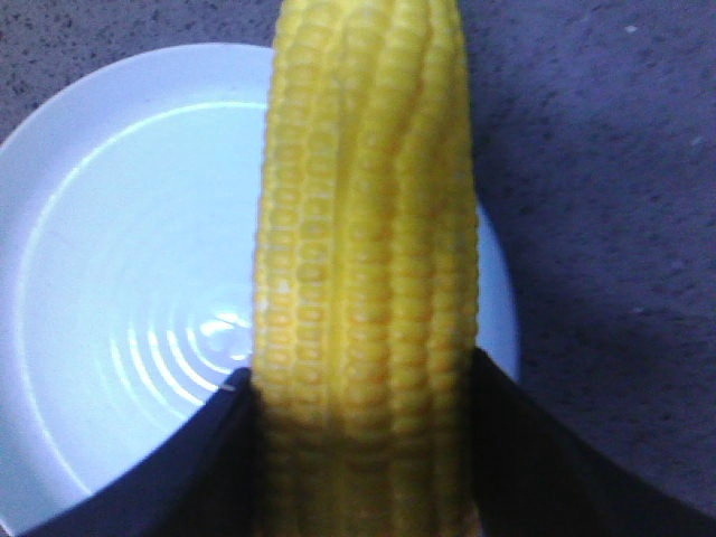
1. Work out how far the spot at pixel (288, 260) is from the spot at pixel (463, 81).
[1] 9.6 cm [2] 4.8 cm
[2]
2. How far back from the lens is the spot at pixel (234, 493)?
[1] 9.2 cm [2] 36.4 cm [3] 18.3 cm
[1]
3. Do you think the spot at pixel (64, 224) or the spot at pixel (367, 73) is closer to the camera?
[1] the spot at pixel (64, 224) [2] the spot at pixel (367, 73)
[2]
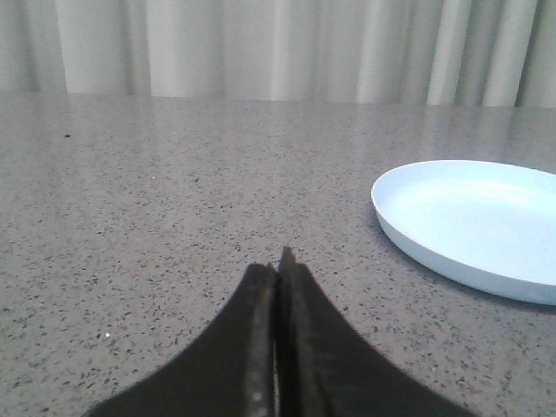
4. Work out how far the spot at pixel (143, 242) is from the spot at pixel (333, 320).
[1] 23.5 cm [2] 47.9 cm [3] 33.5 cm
[1]
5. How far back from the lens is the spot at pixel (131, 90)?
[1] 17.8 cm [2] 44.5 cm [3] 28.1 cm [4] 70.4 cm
[4]
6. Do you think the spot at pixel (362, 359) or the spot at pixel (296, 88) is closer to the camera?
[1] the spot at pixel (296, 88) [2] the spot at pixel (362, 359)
[2]
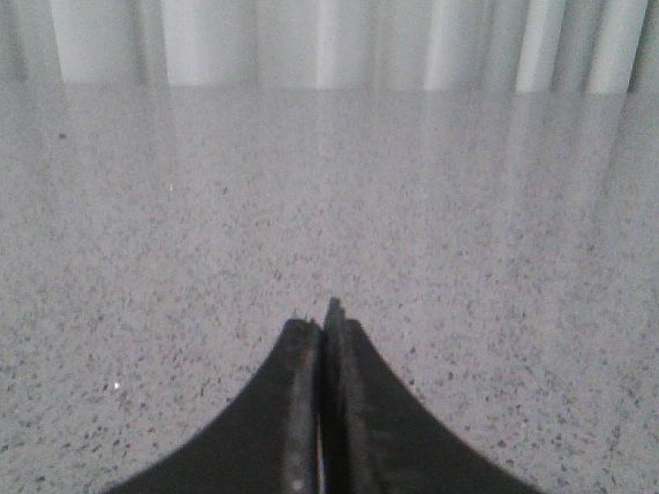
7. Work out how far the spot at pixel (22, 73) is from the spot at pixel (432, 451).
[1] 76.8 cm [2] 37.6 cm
[1]
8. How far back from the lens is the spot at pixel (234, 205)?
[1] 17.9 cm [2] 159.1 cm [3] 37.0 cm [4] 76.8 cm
[3]
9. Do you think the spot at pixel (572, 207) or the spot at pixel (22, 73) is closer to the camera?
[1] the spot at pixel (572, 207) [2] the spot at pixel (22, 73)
[1]
